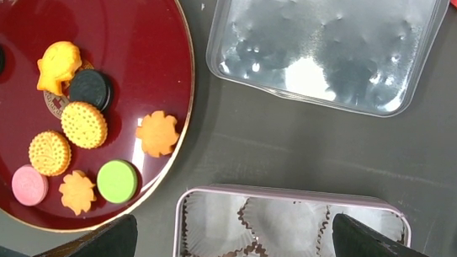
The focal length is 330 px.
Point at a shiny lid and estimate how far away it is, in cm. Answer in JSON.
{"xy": [331, 39], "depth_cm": 28.8}
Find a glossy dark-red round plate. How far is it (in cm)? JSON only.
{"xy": [74, 5], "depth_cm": 34.6}
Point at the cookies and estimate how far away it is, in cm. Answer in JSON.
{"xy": [84, 125], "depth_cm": 32.8}
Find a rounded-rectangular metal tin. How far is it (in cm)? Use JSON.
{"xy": [293, 197], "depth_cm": 25.7}
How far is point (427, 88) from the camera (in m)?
0.277
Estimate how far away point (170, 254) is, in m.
0.341
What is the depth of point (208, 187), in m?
0.276
